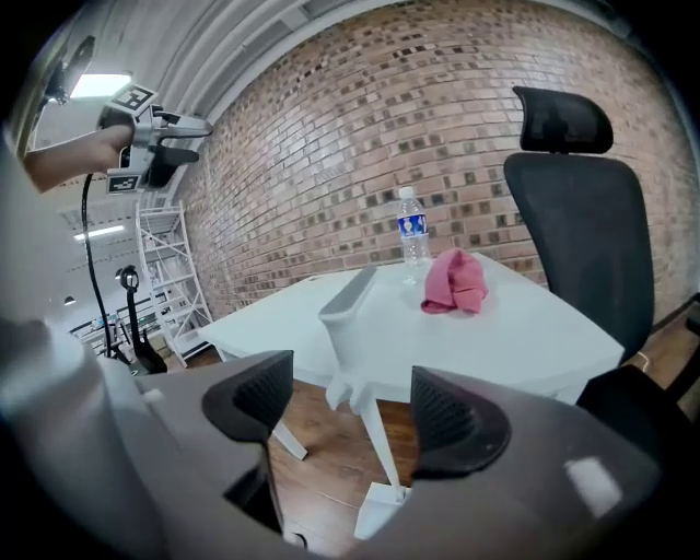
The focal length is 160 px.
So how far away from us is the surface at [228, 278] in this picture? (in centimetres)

125.7

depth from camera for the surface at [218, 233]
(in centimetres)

116.4

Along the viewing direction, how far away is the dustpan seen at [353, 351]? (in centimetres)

11.0

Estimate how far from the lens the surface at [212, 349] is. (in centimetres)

161.8

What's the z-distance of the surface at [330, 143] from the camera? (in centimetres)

63.4

